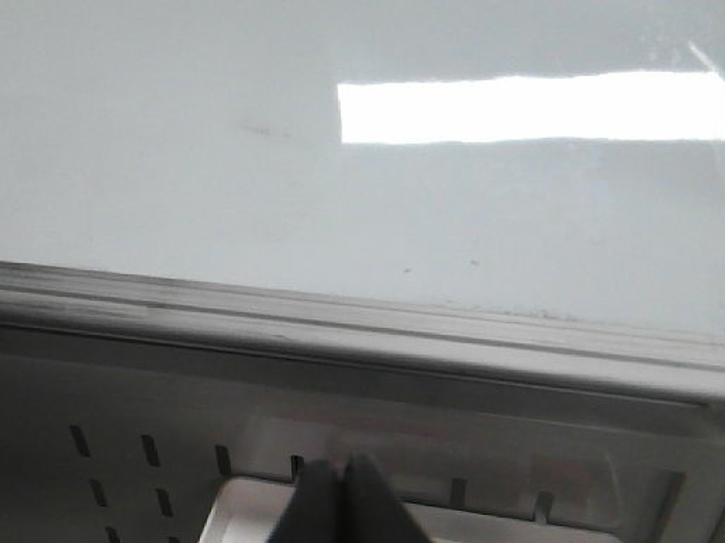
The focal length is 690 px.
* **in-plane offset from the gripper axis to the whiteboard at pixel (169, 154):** left by 0.063 meters / up by 0.039 meters
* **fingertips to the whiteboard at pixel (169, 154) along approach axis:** 0.167 meters
